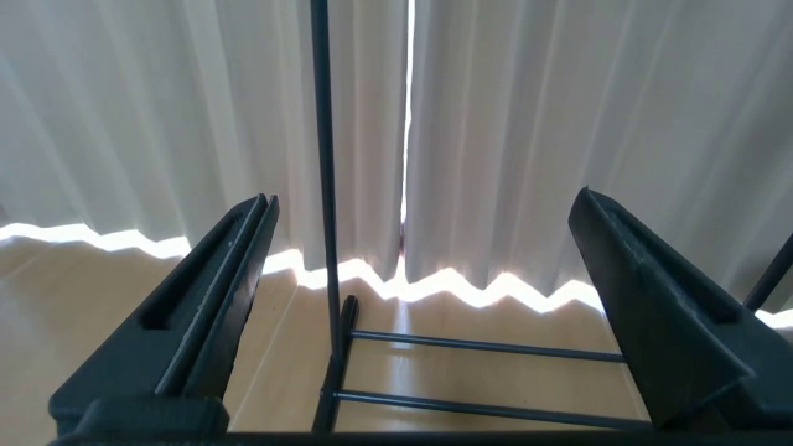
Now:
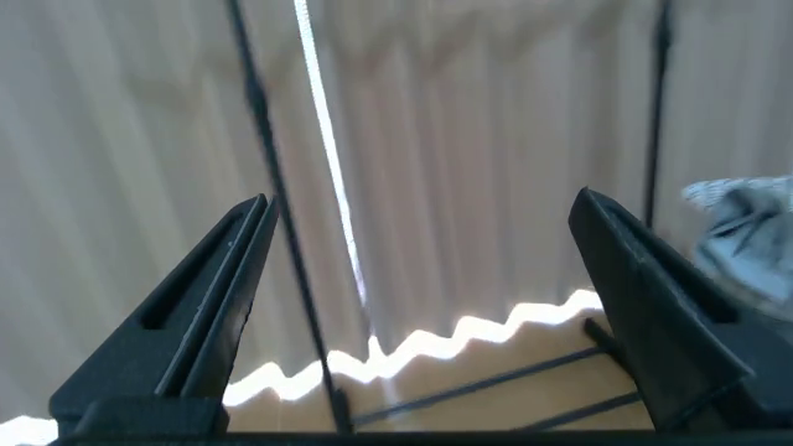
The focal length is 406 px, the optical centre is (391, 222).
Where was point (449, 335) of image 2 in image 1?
[482, 286]
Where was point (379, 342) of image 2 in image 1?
[406, 268]
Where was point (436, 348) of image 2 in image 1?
[465, 293]
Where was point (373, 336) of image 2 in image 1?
[402, 260]
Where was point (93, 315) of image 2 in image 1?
[144, 152]
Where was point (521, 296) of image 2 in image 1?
[581, 271]
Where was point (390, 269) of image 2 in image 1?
[442, 195]
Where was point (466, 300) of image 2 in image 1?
[514, 259]
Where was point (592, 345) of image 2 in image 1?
hidden
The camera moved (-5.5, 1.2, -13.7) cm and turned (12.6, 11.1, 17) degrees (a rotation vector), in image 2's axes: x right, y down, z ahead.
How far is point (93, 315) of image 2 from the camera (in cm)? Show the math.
Match in image 1: (144, 152)
Lens distortion: small
With the camera's turn undone = (144, 152) rotated by (-12.6, -11.1, -17) degrees = (21, 338)
Disparity in x = 21 − 93 = -72 px
Pixels from centre = 21 − 391 = -370 px
Depth = (focal length × move right − pixels from centre × move ahead) ÷ disparity = (406 × (-5.5) − (-370) × (-13.7)) ÷ (-72) = (-2233 − 5069) ÷ (-72) = -7302 ÷ (-72) = 101.4 cm
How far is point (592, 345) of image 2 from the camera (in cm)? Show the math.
Match in image 1: hidden, so can't triangulate
Depth ≈ 109.9 cm
